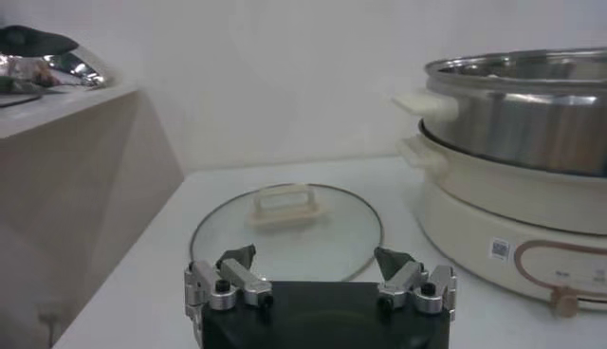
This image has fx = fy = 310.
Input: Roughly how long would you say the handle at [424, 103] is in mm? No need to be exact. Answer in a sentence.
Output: It's about 67 millimetres long.
